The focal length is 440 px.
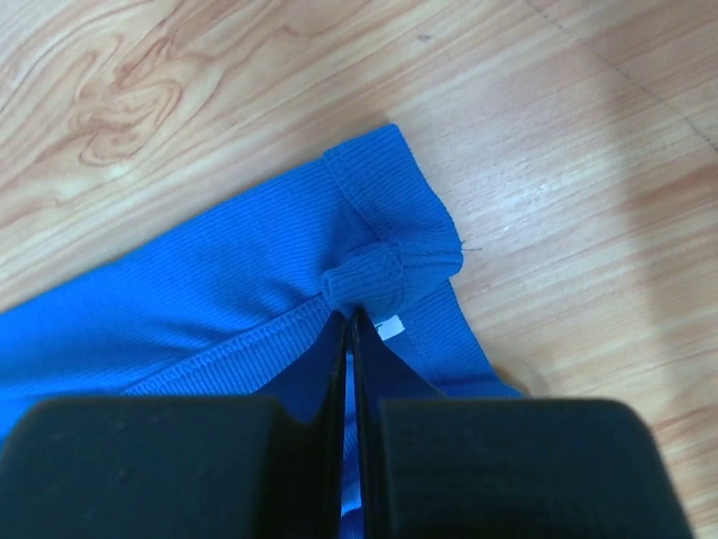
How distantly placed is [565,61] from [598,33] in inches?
0.46

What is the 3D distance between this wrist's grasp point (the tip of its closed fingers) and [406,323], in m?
0.024

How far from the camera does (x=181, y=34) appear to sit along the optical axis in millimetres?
139

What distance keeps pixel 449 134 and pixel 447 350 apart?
7.8 cm

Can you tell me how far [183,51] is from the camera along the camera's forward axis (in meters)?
0.141

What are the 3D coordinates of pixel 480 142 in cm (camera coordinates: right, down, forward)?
(4.2, -4.2, 14.4)

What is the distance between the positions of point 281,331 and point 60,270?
0.090 m

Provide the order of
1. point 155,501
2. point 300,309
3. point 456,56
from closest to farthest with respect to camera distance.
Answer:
point 155,501, point 456,56, point 300,309

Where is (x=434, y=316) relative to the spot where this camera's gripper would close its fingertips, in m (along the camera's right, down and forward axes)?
(0.031, -0.003, 0.011)

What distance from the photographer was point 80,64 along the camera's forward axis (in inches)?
5.67

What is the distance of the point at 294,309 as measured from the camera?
0.161 metres

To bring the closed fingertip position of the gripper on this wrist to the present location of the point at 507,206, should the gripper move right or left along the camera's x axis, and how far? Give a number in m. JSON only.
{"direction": "right", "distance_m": 0.054}

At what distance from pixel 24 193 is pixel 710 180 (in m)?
0.241

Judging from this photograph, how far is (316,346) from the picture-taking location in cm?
11.5

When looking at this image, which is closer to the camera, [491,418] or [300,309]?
[491,418]

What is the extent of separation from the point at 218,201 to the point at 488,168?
0.095 m

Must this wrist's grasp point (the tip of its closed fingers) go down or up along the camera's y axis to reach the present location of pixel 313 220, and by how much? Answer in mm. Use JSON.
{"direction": "up", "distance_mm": 37}

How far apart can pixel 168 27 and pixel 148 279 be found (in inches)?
3.43

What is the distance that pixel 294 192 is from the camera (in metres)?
0.150

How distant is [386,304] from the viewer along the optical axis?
151 mm

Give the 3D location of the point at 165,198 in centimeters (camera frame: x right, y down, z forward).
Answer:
(-6.8, -2.5, 15.6)

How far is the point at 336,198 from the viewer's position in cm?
15.0

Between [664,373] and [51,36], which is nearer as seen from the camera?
[51,36]

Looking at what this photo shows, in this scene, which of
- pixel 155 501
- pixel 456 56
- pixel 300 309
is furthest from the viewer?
pixel 300 309

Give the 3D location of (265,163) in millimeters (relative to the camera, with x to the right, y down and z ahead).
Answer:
(-31, -36, 150)

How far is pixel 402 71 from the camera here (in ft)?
0.455

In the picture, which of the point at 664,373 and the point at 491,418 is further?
the point at 664,373
